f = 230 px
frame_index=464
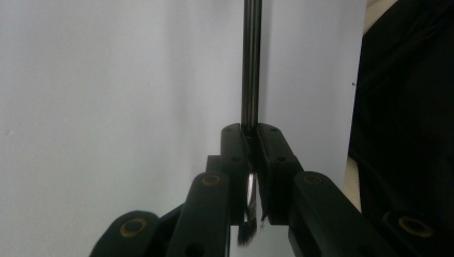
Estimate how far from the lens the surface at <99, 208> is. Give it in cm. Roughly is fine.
15
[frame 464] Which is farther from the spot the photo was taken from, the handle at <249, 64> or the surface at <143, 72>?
surface at <143, 72>
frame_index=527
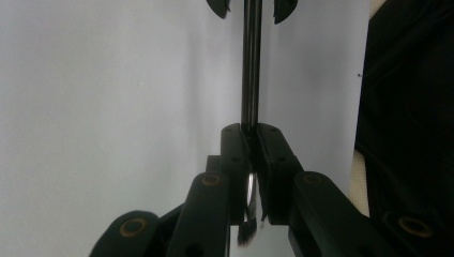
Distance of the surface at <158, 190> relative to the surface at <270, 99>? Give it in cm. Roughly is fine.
9
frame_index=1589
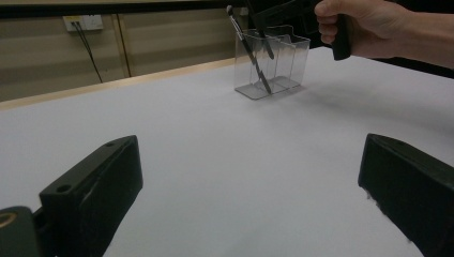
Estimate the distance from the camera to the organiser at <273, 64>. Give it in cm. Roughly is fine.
37
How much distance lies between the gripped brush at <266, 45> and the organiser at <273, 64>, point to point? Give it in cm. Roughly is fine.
4
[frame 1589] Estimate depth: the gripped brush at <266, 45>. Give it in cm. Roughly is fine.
34
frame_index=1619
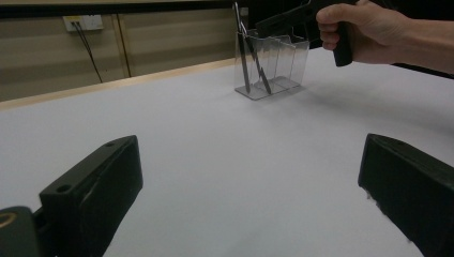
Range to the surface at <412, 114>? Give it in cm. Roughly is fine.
37
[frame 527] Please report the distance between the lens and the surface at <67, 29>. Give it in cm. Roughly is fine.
14
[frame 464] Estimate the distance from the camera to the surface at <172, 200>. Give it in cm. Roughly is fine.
15
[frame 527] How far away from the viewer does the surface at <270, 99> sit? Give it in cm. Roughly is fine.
15
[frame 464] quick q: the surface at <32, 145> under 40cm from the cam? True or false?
true
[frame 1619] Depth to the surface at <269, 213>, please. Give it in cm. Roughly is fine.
20
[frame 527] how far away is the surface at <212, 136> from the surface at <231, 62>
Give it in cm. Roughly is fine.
5
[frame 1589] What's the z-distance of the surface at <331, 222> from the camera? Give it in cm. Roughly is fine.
20
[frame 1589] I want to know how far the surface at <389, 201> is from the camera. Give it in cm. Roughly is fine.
8
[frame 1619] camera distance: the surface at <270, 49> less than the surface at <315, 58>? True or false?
true
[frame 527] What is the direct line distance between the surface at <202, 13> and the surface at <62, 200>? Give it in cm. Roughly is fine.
14
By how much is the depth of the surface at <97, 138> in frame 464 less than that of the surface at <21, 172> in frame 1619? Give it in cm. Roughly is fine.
9
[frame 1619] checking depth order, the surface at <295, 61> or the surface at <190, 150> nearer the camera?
surface at <190, 150>
